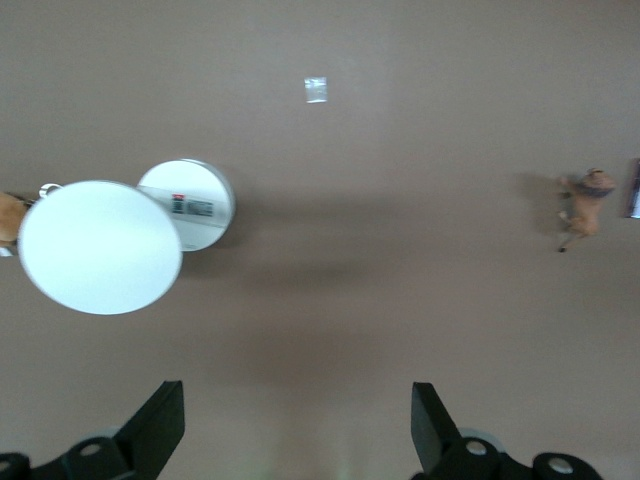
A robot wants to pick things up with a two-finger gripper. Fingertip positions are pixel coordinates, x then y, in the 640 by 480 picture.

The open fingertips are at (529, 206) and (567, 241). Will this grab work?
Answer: No

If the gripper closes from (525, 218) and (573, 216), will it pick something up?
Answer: No

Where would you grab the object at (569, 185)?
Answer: [[567, 200], [605, 200]]

